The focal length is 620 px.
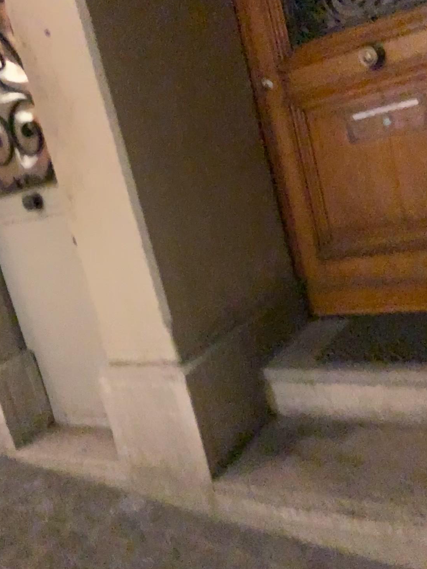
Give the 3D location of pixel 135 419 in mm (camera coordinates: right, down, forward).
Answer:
(-240, 415, 1948)

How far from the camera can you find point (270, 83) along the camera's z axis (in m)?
2.24

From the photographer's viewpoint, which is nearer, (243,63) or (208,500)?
(208,500)

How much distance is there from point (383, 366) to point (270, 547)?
62 cm

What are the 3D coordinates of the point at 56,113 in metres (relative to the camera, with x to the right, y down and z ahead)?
(-0.45, -0.49, 1.76)

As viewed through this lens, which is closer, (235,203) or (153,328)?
(153,328)

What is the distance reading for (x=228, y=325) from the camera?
2026 mm

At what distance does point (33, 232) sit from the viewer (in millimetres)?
2216

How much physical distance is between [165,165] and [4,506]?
1301 millimetres

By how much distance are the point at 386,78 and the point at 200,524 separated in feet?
4.99

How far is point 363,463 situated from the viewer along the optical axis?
1.79m

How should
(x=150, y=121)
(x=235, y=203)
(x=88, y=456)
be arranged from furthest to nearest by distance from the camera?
(x=88, y=456)
(x=235, y=203)
(x=150, y=121)

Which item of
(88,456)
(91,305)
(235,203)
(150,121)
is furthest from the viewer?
(88,456)

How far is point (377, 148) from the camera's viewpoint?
83.0 inches

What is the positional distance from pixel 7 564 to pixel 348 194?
1617 mm

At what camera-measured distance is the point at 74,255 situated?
208 cm

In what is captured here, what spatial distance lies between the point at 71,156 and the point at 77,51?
0.96 ft

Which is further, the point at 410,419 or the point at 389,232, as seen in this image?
the point at 389,232

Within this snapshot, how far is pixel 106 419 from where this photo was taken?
217cm

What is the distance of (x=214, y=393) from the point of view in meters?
1.89

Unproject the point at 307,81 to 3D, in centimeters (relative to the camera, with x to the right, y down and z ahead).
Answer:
(33, -72, 217)

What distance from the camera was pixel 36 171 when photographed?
2082 millimetres

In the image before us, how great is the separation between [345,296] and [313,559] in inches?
38.5
